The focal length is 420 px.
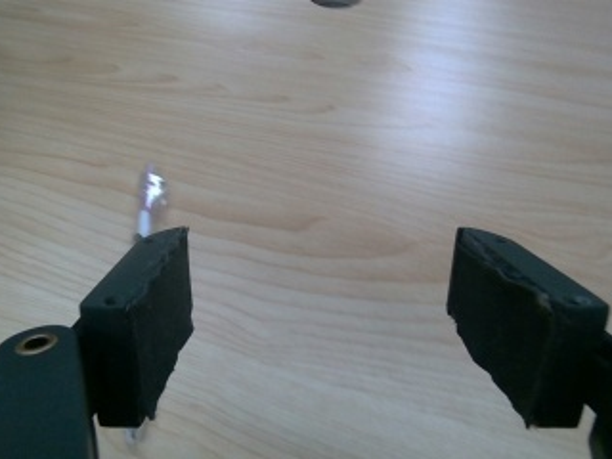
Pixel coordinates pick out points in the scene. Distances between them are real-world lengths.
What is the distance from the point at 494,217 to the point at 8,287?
0.838ft

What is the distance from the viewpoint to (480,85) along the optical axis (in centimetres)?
30.7

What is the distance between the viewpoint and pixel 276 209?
232 millimetres

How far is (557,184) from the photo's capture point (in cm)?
25.0

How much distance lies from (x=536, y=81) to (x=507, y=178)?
0.364ft

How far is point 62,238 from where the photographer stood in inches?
8.45

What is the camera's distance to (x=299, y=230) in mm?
223

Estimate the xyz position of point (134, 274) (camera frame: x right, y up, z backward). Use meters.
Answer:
(-0.033, -0.009, -0.077)

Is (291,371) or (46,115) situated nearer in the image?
(291,371)

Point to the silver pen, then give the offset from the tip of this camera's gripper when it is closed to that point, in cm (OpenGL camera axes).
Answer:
(148, 196), offset (-9.3, 2.5, -12.0)

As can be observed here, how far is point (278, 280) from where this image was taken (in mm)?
205

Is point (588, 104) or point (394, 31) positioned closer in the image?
point (588, 104)

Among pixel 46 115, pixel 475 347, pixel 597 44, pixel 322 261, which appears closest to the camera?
pixel 475 347

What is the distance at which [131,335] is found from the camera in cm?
6.7

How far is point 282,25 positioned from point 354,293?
0.839ft

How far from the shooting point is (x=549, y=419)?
73mm

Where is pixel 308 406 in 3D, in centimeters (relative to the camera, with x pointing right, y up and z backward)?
(0.1, -7.3, -17.1)

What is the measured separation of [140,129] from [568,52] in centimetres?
33.2
